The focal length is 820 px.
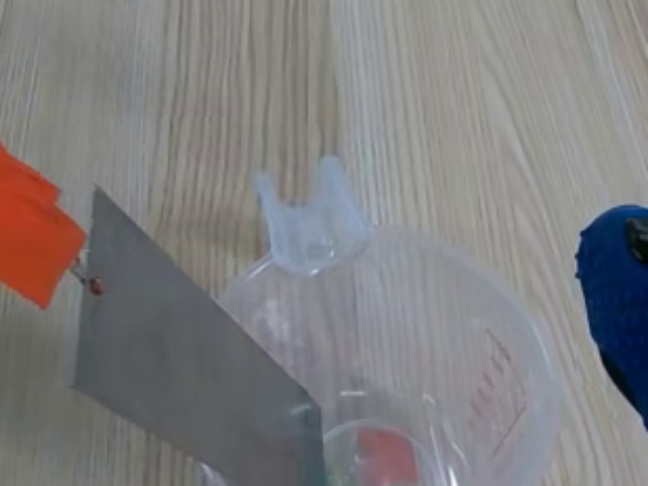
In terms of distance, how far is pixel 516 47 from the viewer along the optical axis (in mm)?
410

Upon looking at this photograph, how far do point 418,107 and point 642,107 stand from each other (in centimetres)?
12.1

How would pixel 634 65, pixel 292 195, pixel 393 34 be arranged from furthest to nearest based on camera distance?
pixel 634 65
pixel 393 34
pixel 292 195

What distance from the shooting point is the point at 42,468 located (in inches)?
10.38

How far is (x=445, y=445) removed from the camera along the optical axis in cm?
29.7

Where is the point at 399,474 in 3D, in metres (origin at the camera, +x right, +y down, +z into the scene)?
(0.026, 0.080, 0.287)

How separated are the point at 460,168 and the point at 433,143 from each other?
0.055 feet

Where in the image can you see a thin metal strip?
(200, 390)

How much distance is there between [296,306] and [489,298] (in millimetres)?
79

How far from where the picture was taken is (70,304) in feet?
0.960

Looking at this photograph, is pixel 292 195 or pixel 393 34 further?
pixel 393 34

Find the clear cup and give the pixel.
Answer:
[376, 438]

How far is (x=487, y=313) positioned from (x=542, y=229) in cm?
5.3

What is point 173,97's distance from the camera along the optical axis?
13.70 inches

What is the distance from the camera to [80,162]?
0.323m

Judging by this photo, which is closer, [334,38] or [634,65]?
[334,38]

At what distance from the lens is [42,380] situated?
0.278 meters

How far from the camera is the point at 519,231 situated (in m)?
0.353

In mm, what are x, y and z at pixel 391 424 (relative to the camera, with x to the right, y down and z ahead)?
(24, 64, 295)
